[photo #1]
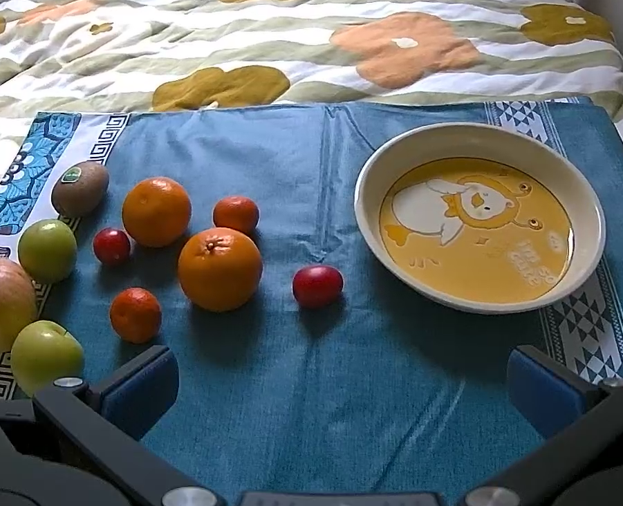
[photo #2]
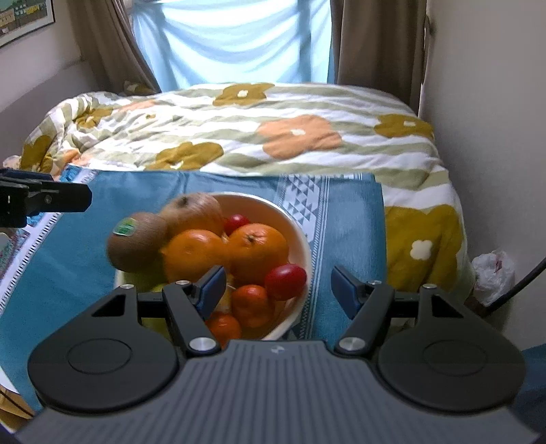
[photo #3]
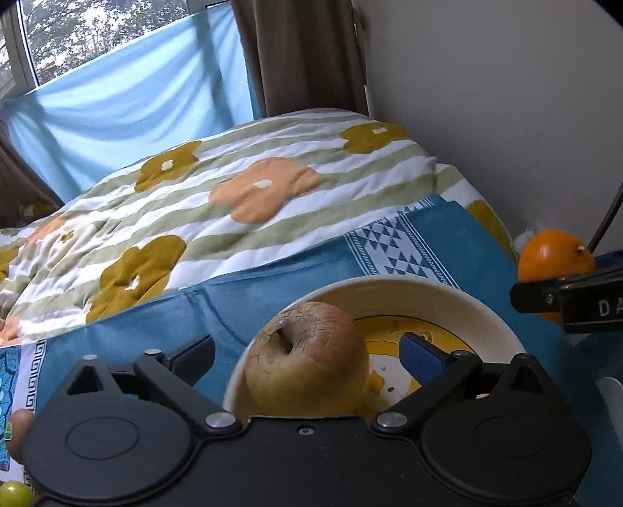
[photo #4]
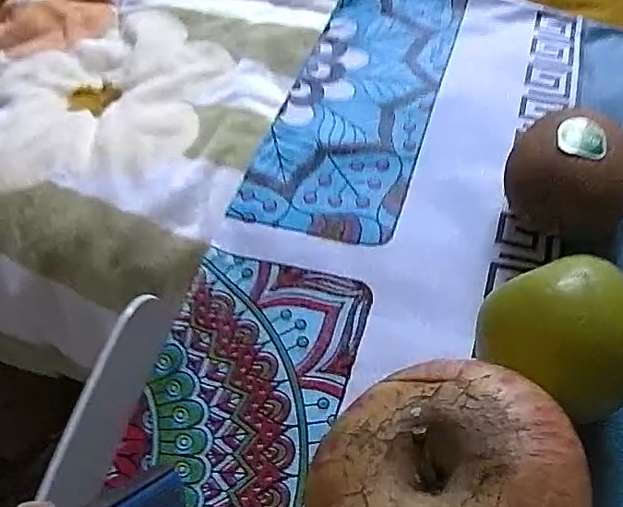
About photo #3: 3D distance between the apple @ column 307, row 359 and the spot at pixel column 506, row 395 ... 9.2 cm
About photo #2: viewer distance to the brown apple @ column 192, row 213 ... 23.7 cm
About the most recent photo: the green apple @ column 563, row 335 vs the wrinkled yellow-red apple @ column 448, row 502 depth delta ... 3.9 cm
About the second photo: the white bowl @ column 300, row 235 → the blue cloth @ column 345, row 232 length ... 6.5 cm
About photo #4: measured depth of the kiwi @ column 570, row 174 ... 23.2 cm
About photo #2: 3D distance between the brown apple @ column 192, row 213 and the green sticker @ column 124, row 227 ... 6.9 cm
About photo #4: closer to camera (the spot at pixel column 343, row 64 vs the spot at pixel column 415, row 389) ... the spot at pixel column 415, row 389
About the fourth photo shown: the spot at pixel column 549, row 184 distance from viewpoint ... 23.4 cm
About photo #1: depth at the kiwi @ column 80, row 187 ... 43.2 cm
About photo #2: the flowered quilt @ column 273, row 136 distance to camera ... 82.0 cm
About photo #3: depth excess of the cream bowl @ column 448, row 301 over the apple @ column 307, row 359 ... 6.0 cm
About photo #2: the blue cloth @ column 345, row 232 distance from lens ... 28.6 cm
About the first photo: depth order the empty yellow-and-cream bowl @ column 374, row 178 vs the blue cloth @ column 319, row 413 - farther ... the empty yellow-and-cream bowl
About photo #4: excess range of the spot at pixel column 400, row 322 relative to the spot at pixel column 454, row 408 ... 8.3 cm
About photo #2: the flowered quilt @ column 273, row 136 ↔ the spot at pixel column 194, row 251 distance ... 68.9 cm
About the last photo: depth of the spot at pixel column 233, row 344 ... 24.0 cm
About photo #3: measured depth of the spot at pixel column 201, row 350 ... 12.4 cm
